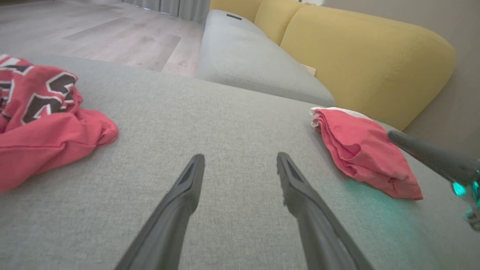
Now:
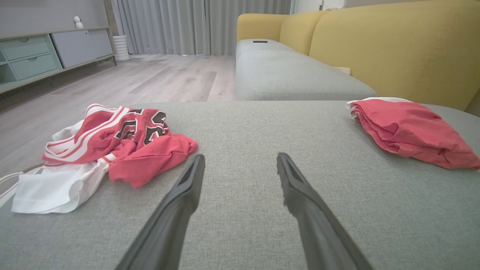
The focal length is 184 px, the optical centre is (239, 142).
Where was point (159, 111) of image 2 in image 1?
[63, 74]
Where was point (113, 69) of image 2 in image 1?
[49, 4]
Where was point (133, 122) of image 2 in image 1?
[7, 85]
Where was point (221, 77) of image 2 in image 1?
[184, 44]
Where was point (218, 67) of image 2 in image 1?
[184, 32]
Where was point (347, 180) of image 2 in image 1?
hidden
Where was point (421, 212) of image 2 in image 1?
[366, 248]
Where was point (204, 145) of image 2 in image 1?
[128, 133]
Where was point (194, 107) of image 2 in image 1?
[131, 75]
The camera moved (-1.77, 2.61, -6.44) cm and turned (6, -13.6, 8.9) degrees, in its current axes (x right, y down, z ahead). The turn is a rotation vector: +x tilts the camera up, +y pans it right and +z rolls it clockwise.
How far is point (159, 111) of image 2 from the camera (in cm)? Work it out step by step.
Same point in image 1: (63, 74)
Lens distortion: too large to triangulate
Estimated depth ≈ 31.1 cm
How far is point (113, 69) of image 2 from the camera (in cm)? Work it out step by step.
Same point in image 1: (49, 4)
Lens distortion: too large to triangulate
Estimated depth ≈ 239.2 cm
